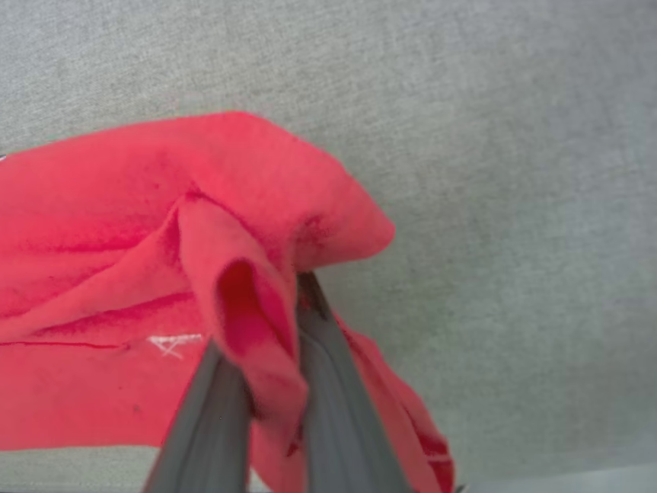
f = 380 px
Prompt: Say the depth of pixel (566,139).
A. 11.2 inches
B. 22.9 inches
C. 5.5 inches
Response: C

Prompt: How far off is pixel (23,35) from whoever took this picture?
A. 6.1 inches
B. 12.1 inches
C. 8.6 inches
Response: A

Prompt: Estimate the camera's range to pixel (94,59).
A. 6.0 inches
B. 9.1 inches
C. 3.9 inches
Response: A

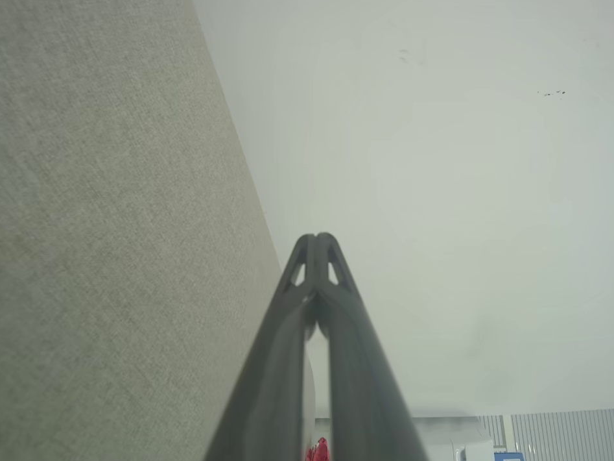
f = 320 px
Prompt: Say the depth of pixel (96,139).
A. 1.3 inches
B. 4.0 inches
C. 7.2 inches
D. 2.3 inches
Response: C

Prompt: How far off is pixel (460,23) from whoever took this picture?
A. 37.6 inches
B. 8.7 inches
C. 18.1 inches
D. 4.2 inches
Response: C

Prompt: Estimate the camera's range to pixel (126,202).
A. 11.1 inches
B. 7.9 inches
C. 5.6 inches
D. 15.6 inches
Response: B

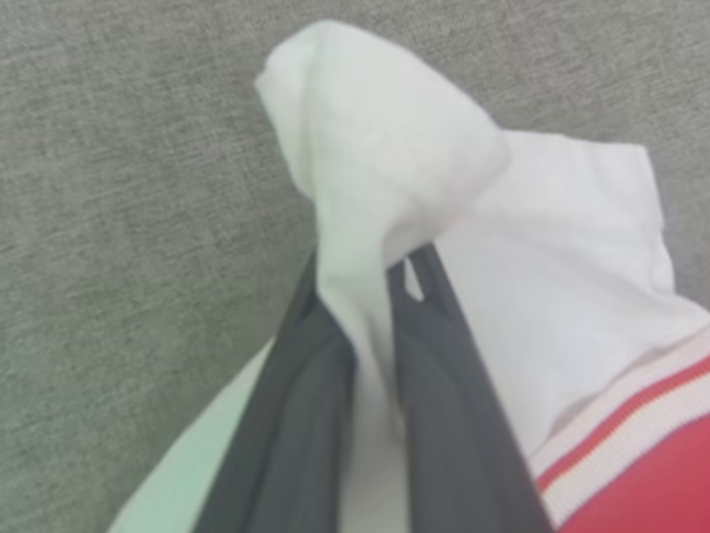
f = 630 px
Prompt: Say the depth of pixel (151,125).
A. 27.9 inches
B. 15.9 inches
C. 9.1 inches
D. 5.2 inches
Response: D

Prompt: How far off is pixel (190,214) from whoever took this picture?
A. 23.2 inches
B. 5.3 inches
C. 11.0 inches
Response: B

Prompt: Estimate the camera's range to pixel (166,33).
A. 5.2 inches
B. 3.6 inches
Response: A

